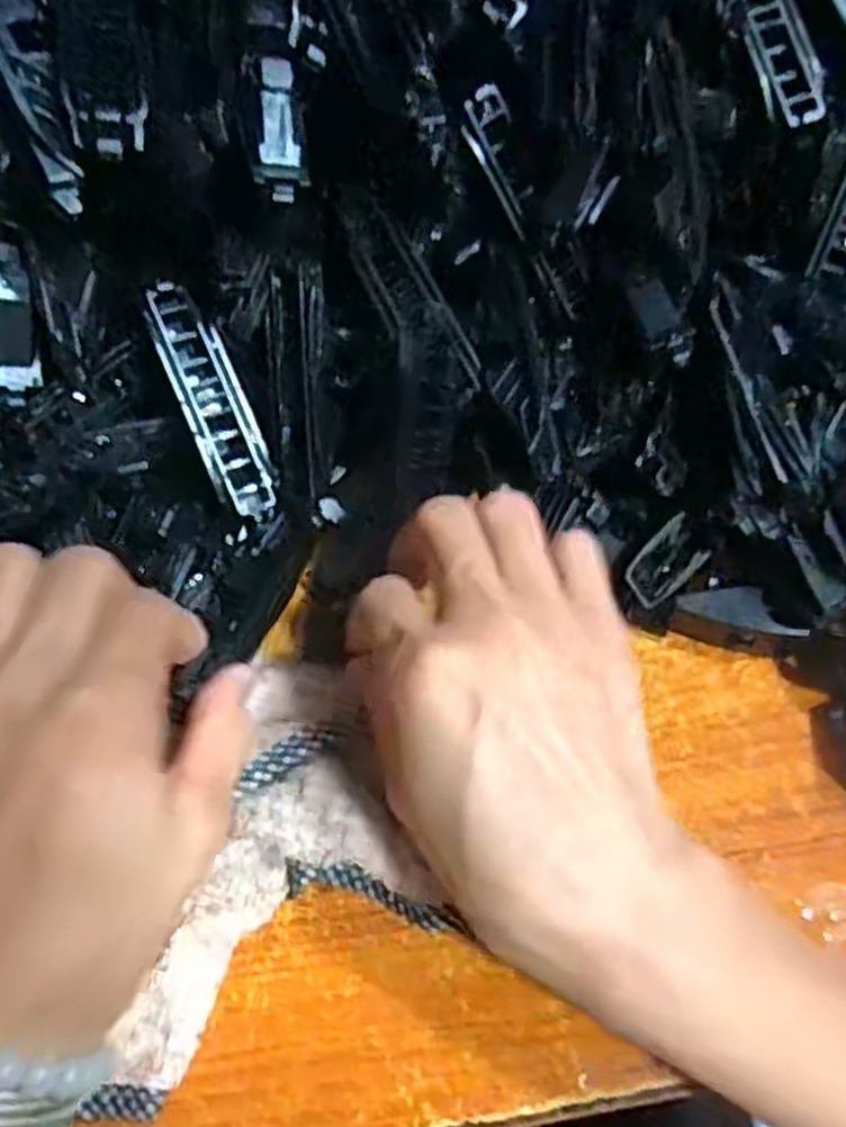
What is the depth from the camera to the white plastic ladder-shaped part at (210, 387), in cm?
27.3
